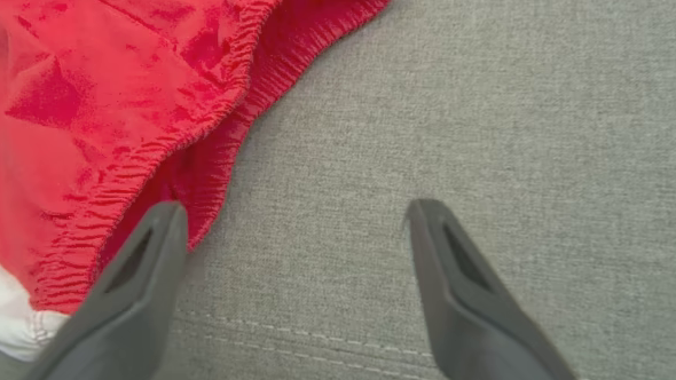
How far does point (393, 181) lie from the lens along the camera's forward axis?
0.202 m

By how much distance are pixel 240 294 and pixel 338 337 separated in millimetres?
39

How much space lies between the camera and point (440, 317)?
8.8 centimetres

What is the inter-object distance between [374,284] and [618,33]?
12.4cm

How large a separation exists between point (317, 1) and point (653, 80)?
120 mm

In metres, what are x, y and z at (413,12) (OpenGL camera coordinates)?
(0.030, 0.072, -0.232)

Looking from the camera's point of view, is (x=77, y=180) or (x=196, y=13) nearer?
(x=77, y=180)

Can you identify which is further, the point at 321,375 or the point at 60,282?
the point at 321,375

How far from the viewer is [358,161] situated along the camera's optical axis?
0.208m

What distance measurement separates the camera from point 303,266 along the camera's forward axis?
0.202 metres

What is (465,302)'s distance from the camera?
84 mm

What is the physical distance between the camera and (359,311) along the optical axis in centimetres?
19.5

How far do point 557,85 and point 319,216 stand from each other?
3.72 inches

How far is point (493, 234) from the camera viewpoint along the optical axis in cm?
18.8

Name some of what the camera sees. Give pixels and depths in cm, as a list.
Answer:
- shorts (117, 38): 24.7 cm

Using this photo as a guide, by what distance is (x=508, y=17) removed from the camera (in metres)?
0.222

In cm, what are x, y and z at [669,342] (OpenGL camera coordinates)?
(9.3, -4.3, -16.9)
